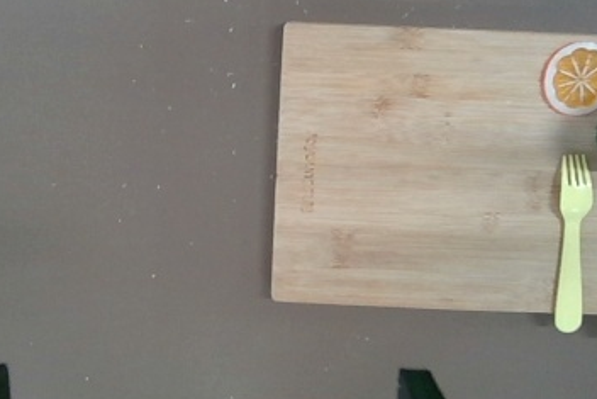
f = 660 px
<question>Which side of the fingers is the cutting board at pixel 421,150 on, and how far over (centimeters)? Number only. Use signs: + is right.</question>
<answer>15.0</answer>
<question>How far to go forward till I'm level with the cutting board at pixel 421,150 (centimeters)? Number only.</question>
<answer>36.9</answer>
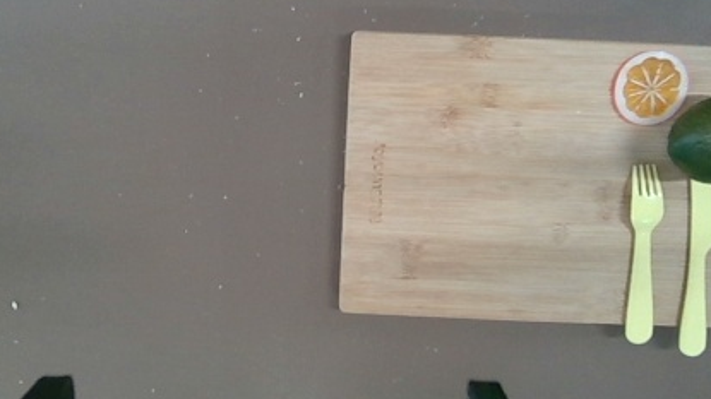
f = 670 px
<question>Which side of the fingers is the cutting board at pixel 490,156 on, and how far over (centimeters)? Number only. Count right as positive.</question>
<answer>15.0</answer>
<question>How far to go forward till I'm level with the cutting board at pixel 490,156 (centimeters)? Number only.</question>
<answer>36.9</answer>
